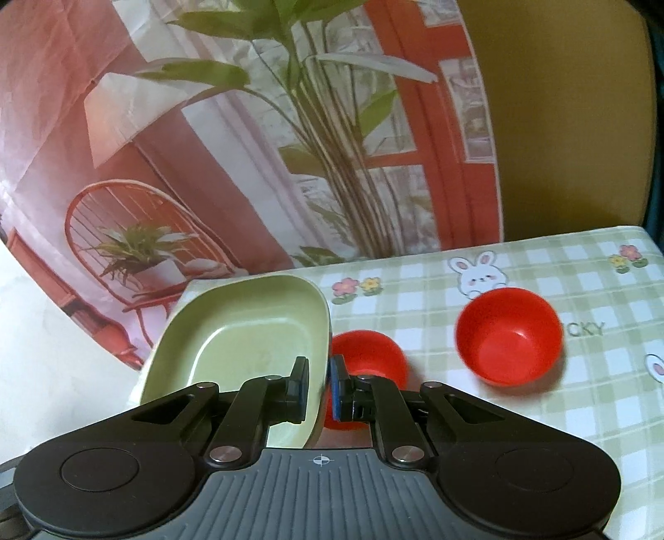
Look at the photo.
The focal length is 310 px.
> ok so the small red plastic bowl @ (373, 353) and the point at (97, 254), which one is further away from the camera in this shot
the point at (97, 254)
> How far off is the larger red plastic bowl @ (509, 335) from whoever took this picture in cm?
about 30.9 cm
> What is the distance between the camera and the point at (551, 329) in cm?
about 25.3 cm
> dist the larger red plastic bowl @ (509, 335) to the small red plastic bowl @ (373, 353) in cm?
about 16.2 cm
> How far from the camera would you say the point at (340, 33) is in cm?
about 27.3 cm
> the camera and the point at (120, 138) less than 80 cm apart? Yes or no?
yes
